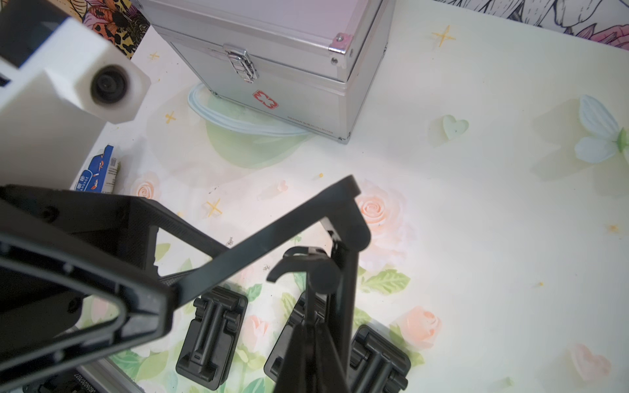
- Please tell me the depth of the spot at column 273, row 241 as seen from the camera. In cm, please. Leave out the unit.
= 8.2
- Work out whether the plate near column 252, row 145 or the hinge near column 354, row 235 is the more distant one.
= plate
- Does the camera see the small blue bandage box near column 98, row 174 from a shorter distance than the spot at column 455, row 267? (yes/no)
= no
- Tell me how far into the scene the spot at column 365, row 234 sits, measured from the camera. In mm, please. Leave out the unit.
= 90
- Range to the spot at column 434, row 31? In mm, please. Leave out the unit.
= 330
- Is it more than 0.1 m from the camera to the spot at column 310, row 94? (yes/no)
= yes
